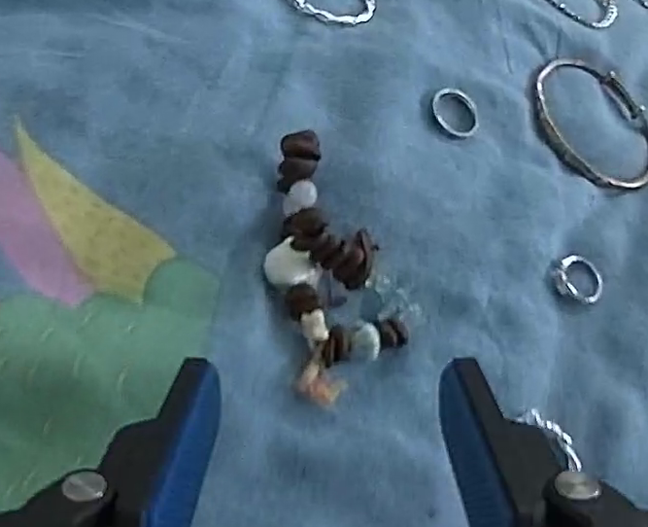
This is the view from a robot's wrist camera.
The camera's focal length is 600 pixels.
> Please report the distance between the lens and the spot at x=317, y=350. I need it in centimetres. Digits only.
16.4
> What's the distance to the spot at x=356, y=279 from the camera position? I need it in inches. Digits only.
6.8
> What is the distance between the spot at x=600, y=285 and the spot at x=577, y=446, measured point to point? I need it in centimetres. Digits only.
6.3
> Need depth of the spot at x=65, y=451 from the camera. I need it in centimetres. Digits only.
13.8
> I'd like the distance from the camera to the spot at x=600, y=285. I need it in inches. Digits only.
8.1
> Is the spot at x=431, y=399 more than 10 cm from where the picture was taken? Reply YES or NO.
YES
